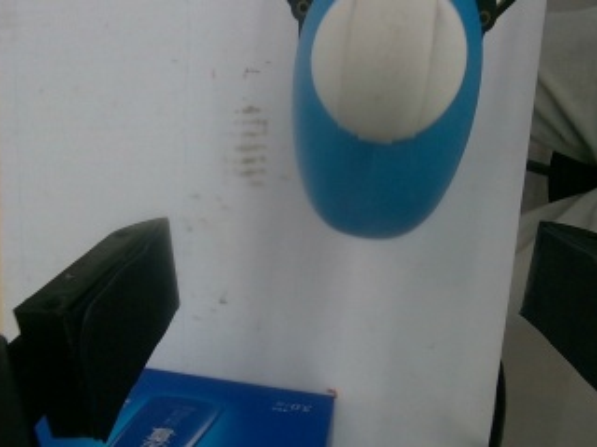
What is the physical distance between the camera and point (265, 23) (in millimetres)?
353

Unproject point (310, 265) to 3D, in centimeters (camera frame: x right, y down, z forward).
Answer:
(1.1, 3.8, 37.0)

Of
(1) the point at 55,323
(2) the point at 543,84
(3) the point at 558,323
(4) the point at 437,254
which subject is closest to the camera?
(1) the point at 55,323

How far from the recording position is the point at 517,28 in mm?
320

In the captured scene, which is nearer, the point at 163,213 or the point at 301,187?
the point at 301,187

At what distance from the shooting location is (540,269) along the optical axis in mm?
89

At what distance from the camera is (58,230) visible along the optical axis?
413mm

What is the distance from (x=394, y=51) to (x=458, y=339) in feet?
1.10

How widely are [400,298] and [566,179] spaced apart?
0.34 meters

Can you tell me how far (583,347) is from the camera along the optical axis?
77 millimetres

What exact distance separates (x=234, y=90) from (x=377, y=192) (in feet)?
0.96

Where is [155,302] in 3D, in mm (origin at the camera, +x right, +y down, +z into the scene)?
(-32, 18, 91)

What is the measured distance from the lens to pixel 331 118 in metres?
0.09

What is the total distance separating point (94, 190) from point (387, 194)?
0.37 m

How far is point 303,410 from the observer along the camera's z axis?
0.35 m

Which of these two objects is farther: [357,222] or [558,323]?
[357,222]

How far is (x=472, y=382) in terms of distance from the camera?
357 millimetres
